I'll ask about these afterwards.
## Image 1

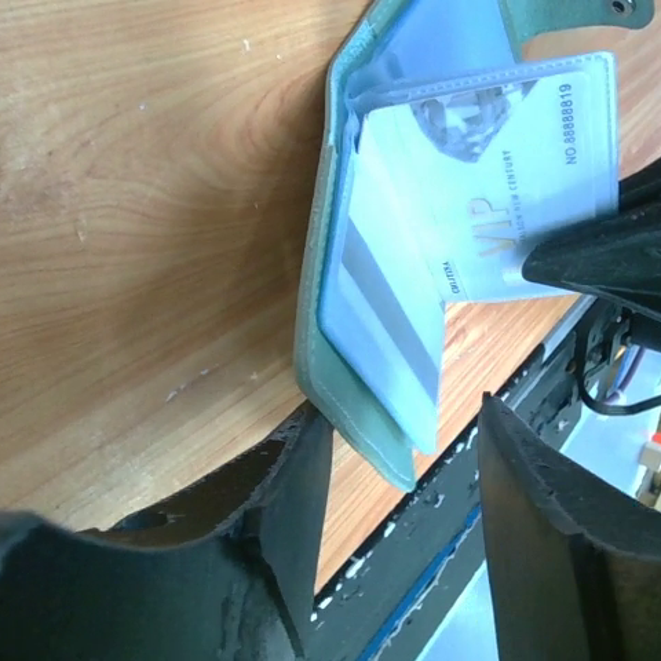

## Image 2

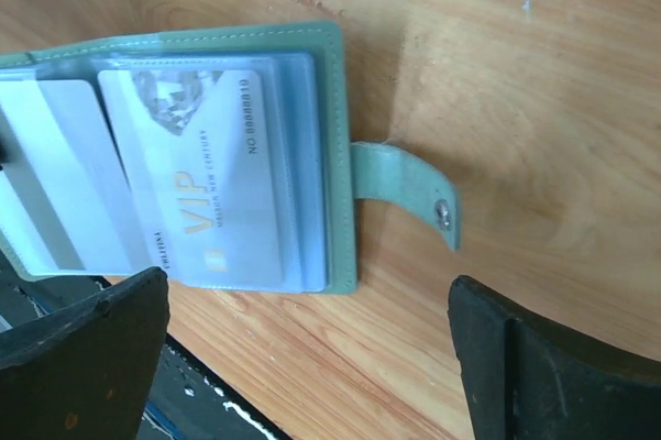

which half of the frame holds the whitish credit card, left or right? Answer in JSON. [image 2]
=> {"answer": "left"}
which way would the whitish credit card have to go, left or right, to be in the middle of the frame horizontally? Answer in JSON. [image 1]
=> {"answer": "left"}
